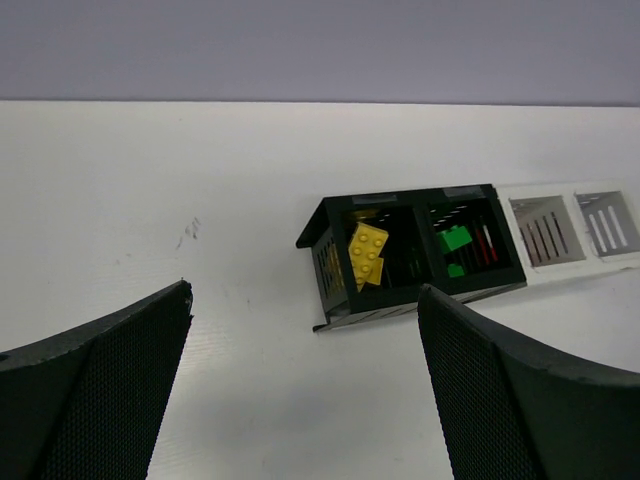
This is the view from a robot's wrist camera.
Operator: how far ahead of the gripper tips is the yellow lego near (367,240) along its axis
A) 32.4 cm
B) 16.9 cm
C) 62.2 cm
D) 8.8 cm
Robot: B
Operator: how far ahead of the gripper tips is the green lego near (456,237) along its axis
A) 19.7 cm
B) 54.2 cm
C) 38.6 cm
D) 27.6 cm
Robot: A
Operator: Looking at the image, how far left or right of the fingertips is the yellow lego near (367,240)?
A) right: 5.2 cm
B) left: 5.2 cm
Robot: A
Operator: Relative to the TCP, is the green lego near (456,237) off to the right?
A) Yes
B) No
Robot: A
